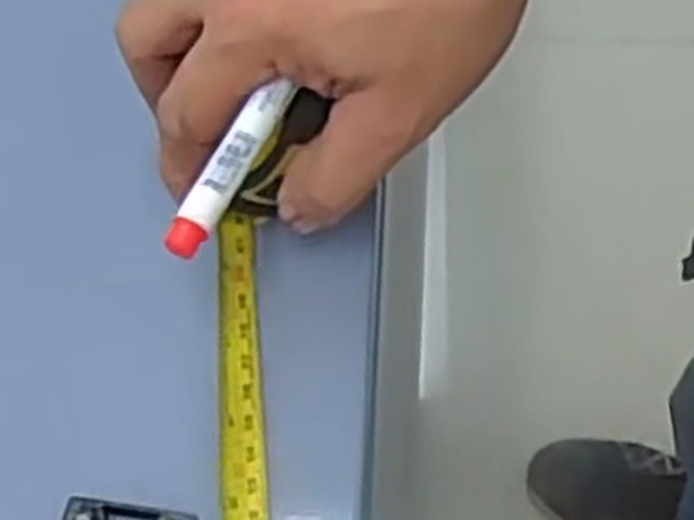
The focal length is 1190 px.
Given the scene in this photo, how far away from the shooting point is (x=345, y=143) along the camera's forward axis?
34.2 centimetres

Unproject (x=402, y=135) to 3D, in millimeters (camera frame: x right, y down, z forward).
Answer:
(16, -35, 339)

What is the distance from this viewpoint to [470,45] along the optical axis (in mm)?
326

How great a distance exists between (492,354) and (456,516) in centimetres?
17.5

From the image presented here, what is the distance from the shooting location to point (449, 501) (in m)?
1.230

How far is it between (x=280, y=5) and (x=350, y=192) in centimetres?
5.9

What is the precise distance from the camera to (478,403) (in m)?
1.259

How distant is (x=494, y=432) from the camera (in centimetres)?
125.2

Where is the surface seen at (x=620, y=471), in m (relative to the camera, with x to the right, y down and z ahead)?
(0.277, 0.214, 1.187)

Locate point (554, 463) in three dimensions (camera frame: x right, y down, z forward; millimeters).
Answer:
(212, 207, 1198)

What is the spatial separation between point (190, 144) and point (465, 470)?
933 millimetres

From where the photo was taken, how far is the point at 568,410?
4.169ft

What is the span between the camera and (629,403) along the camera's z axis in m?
1.277

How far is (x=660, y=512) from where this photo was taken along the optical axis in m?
1.179

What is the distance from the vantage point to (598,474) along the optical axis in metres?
1.192

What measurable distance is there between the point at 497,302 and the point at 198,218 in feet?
3.207

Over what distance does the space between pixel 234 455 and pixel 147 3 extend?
13.9cm

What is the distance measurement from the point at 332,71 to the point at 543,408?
98.5cm
